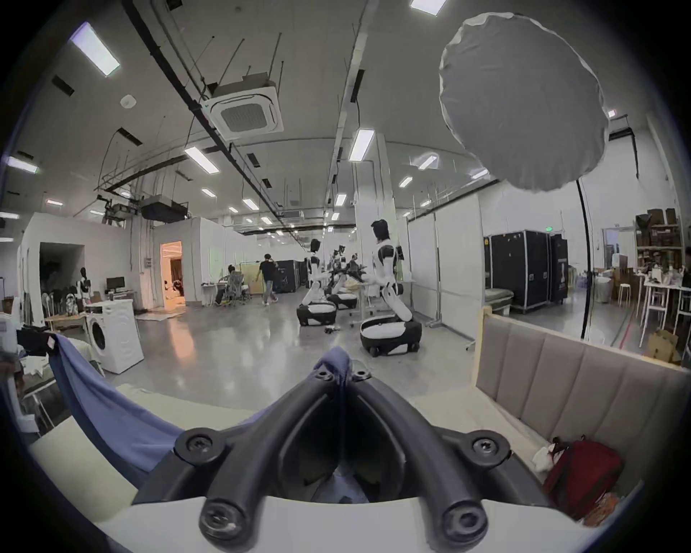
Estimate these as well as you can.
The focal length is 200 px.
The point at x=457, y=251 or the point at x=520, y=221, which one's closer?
The point at x=457, y=251 is in front.
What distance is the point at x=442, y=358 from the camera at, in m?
About 1.93 metres.
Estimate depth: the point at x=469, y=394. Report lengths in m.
Its depth is about 0.69 metres.
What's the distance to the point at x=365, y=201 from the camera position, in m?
Around 5.65 metres.
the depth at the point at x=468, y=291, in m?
I'd estimate 2.23 metres.
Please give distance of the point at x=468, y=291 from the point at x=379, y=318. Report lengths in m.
1.17 metres
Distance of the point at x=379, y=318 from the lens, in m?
Looks like 2.42 metres.
